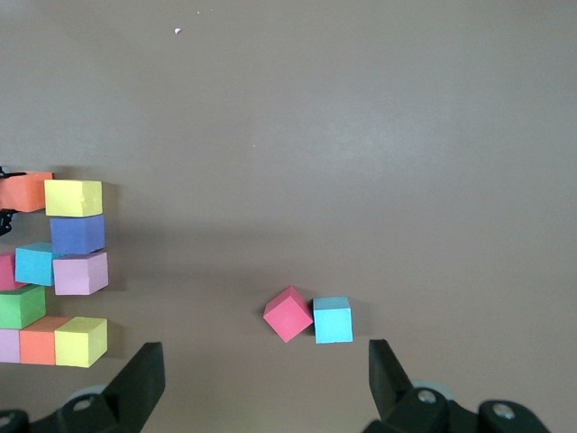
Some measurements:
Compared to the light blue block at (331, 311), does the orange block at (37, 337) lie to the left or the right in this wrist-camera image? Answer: Left.
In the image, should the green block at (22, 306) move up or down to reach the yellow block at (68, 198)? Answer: Up.
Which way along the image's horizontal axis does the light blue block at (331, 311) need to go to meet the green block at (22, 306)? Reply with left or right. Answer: Left.
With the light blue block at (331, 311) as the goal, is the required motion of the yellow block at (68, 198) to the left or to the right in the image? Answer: Right.
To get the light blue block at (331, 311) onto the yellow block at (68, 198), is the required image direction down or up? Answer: Up.
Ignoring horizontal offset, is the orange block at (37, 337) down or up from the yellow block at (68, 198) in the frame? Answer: Down.
